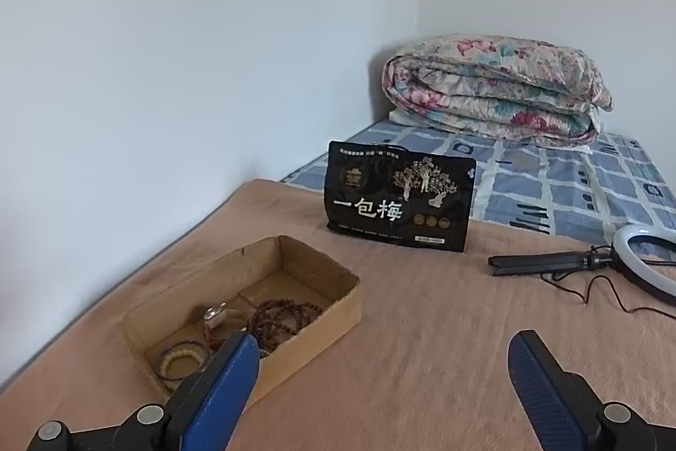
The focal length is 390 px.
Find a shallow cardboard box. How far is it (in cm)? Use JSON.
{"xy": [278, 265], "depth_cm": 54.2}
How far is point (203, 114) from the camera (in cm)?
62.4
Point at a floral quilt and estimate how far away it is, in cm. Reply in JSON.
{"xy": [515, 90], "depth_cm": 109.0}
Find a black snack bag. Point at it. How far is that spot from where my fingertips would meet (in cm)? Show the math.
Where the fingertips would meet: at (386, 338), depth ≈ 12.9 cm
Black snack bag: at (392, 195), depth ≈ 59.7 cm
Forward = object depth - fingertip depth = 59.7 - 12.9 = 46.8 cm
Right of the fingertips ≈ 1.4 cm
Down from the fingertips ≈ -9.3 cm
Total distance = √(forward² + right² + down²) = √(46.8² + 1.4² + (-9.3)²) = 47.7 cm
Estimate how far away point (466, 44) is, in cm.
108.6
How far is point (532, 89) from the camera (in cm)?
106.3
